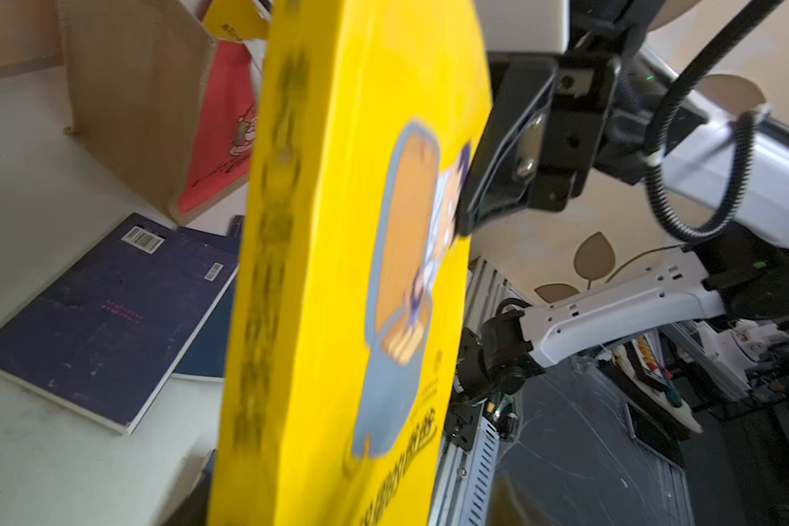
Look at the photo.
> On a centred gripper, which side is a bumper pad against the book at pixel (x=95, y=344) least needed, right or left?
[A] left
[B] right
B
> In a 1x2 grid whose cells are indexed by increasing x, which cell contains the book, column 0 or column 1?
[A] column 1
[B] column 0
B
